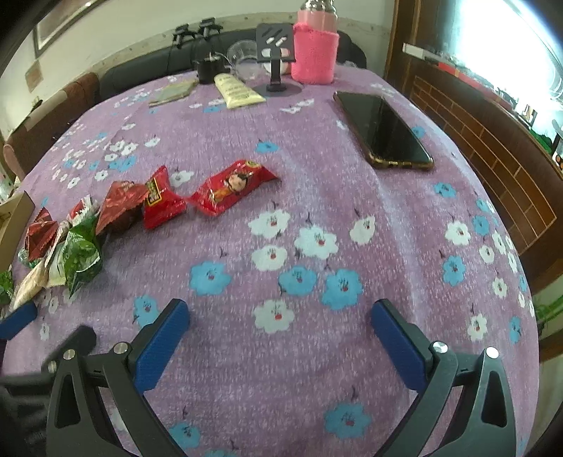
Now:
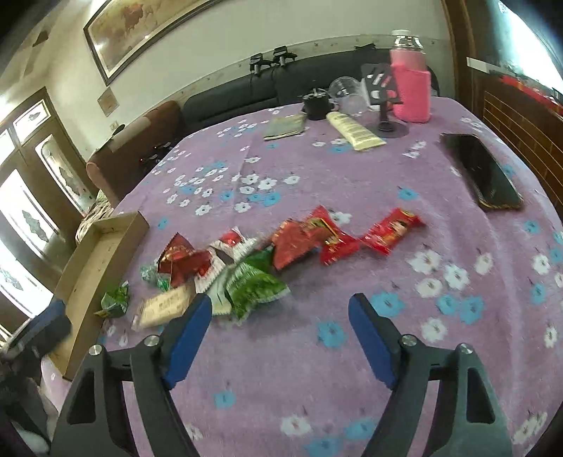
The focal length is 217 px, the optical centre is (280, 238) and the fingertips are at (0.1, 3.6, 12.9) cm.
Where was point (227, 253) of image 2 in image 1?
[71, 225]
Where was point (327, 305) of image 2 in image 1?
[144, 277]
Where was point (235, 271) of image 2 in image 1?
[65, 242]
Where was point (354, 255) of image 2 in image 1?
[182, 217]
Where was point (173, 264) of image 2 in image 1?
[30, 240]
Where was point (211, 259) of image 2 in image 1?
[57, 231]
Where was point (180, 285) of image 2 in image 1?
[39, 262]
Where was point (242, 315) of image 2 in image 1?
[72, 288]
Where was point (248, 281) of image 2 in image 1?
[72, 250]
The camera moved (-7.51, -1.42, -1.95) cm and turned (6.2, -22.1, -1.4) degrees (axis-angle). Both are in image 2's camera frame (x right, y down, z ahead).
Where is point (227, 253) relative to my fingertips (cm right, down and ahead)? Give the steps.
Same point in image 1: (71, 225)
Lens distortion: too large to triangulate
Depth by eye: about 19.7 cm
Right of the camera: about -5.0 cm
Down from the camera: about 1.5 cm
From the fingertips = (right, down, depth) - fingertips = (-5.0, 1.5, 19.7) - (0.1, 3.6, 12.9) = (-5.1, -2.1, 6.8) cm
If I closed now, would that point be between the fingertips? no
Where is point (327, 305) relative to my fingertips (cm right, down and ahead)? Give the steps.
Same point in image 1: (144, 277)
Lens distortion: too large to triangulate
Depth by eye: about 16.1 cm
Right of the camera: about 3.7 cm
Down from the camera: about 5.3 cm
From the fingertips = (right, down, depth) - fingertips = (3.7, 5.3, 16.1) - (0.1, 3.6, 12.9) = (3.6, 1.7, 3.2) cm
If I closed now, would that point be between the fingertips? no
